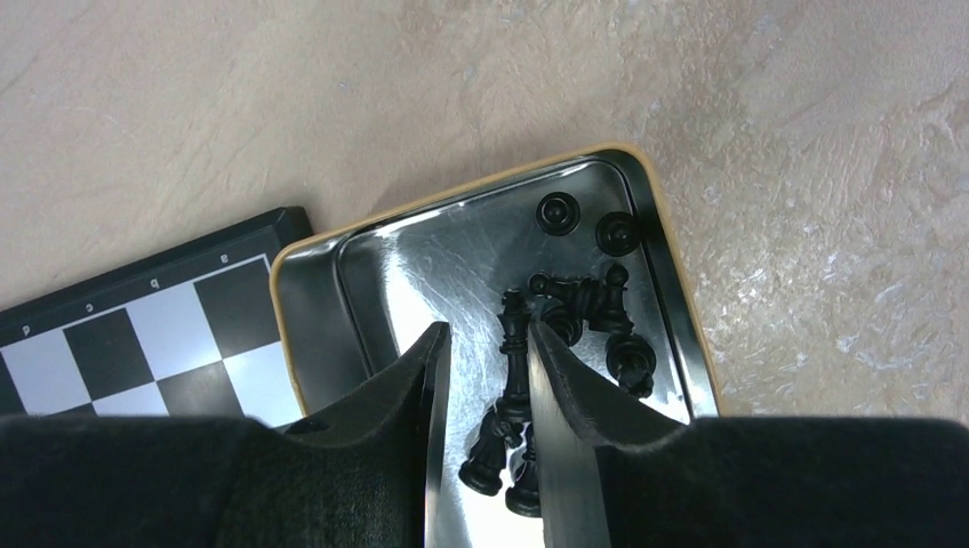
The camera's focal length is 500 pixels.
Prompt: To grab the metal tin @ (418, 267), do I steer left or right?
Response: left

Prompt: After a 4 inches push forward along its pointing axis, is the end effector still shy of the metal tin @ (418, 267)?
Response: no

